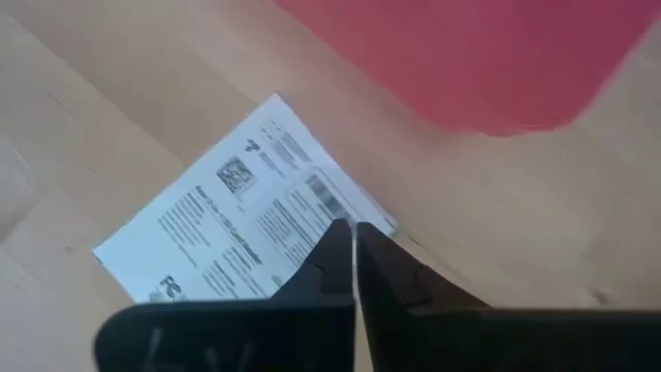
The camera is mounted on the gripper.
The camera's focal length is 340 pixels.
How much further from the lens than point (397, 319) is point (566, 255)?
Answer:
8.9 cm
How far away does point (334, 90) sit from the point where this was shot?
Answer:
16.3 cm
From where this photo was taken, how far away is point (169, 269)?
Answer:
16.2 cm
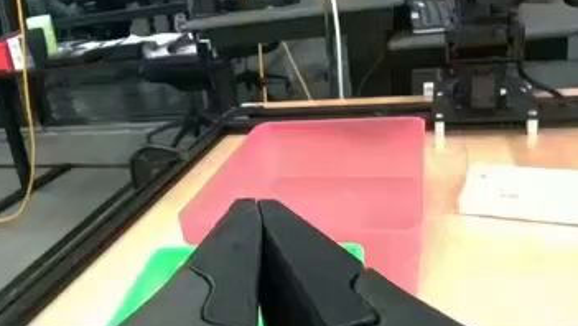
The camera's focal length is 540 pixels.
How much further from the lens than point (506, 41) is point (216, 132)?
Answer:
12.0 cm
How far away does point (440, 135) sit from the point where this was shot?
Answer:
73.7 cm
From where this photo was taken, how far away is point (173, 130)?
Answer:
368.6 cm
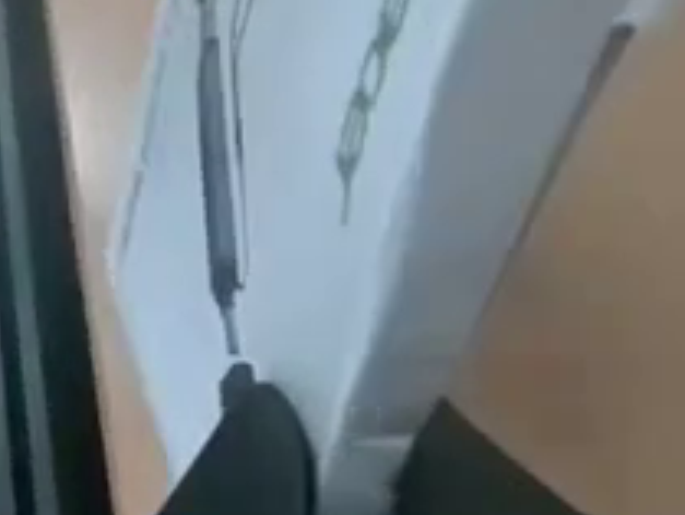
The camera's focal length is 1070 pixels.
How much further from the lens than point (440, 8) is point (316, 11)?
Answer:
2.6 cm
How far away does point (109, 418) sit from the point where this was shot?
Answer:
20.2 cm
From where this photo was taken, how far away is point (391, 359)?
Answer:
8.9 cm
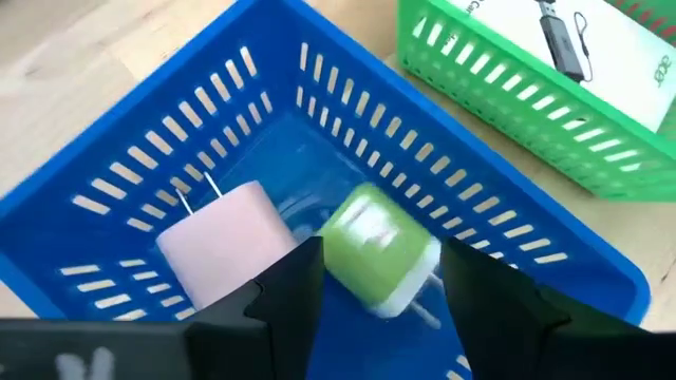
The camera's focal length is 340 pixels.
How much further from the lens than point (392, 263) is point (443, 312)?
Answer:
3.4 cm
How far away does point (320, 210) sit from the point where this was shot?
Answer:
15.0 cm
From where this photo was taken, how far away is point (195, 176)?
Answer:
13.5 cm
